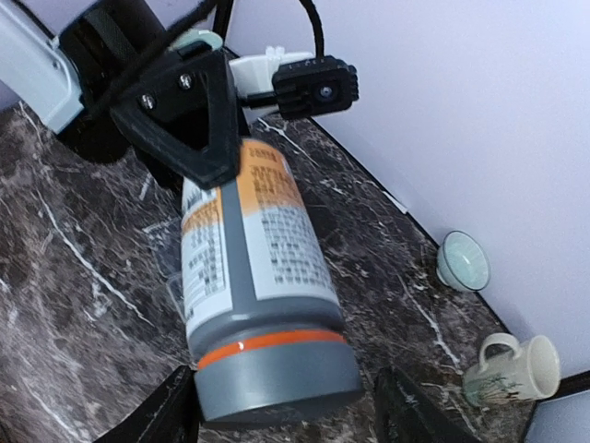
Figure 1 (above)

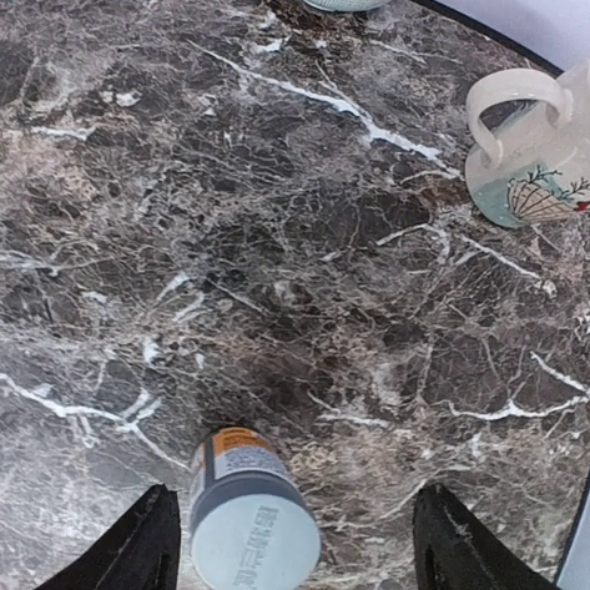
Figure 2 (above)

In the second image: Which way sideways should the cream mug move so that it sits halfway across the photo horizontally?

Left.

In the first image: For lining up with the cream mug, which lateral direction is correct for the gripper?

Right.

